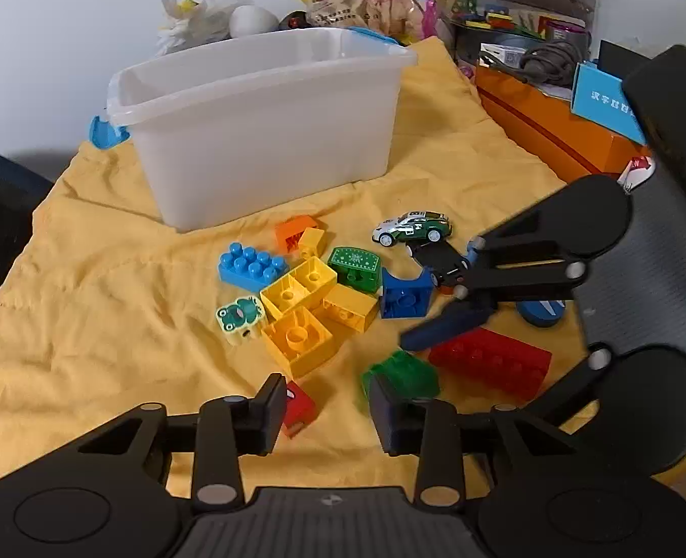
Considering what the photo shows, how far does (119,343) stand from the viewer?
0.22 metres

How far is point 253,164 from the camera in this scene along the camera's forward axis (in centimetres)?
30.0

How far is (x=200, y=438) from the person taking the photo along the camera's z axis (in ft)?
0.25

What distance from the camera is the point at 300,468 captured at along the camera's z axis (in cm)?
17.1

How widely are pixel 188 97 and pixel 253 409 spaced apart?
0.22 meters

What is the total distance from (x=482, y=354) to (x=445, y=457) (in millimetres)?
139

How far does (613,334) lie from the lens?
11.0cm

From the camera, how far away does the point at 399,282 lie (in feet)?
0.77

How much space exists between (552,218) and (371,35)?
297 millimetres

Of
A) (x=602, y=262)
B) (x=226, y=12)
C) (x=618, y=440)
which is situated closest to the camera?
(x=618, y=440)

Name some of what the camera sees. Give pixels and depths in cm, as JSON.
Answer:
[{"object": "yellow cloth", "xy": [100, 292], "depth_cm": 25.8}, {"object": "white bin", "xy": [257, 130], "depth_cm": 27.8}, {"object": "small red cube", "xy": [300, 409], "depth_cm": 18.3}]

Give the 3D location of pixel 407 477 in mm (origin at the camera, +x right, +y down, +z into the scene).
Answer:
(32, 97, 166)

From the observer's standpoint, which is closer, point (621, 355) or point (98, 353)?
point (621, 355)

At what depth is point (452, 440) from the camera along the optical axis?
0.257 feet

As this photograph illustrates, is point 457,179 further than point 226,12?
No

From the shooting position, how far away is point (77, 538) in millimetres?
38

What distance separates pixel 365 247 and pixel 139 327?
0.591ft

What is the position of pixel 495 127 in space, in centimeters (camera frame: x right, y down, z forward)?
(20.8, -20.6, 45.8)
